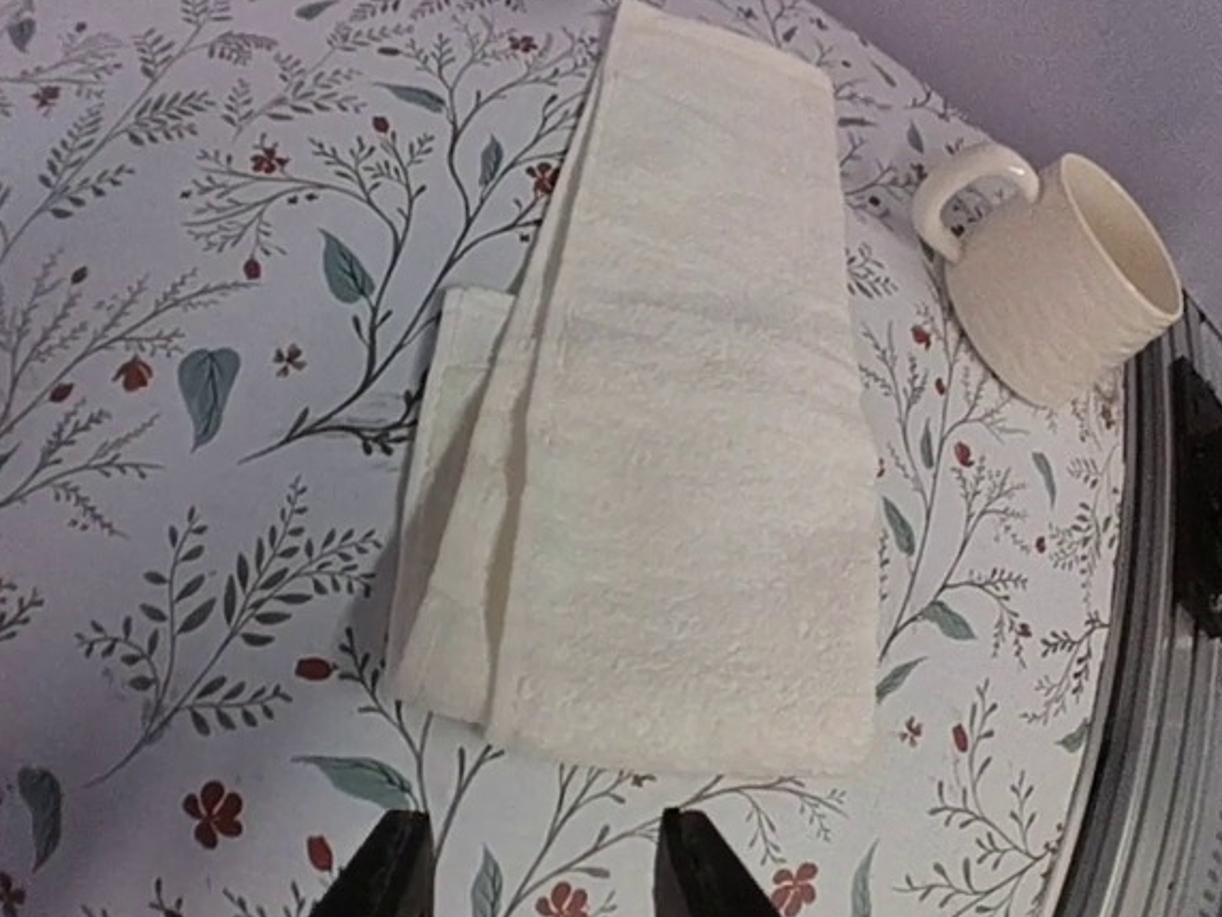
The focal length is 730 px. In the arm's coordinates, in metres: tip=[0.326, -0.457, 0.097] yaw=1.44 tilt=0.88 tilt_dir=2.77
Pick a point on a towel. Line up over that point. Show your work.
Towel: pixel (650, 595)
Spot straight below the gripper: (449, 804)
Error right in the image: about 0.051 m
Error up in the image: about 0.057 m
Image right, in the arm's axes = (cos(yaw), sin(yaw)) = (cos(1.44), sin(1.44)) = (0.130, 0.991)
Image up, in the arm's axes = (-sin(yaw), cos(yaw)) = (-0.991, 0.130)
Move = error right * image right + error up * image up = 0.051 * (0.130, 0.991) + 0.057 * (-0.991, 0.130) = (-0.050, 0.058) m
Target = tip + move = (0.326, -0.457) + (-0.050, 0.058) = (0.276, -0.399) m
Length of the move = sqrt((-0.050)^2 + 0.058^2) = 0.077 m
Already lined up (within 0.02 m)? 0.077 >= 0.02, so no
